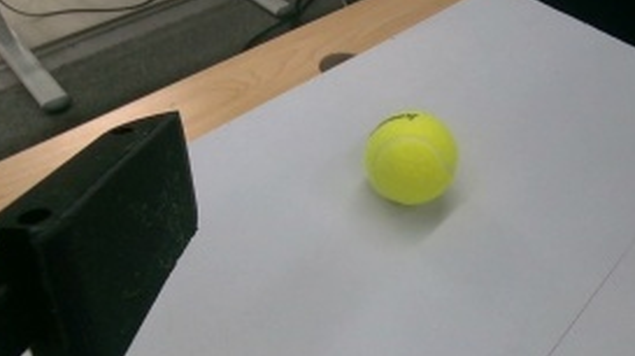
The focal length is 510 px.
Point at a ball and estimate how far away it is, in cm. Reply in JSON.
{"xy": [408, 159], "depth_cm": 33.3}
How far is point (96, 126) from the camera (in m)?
0.433
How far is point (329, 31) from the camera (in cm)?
56.3
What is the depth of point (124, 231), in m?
0.074
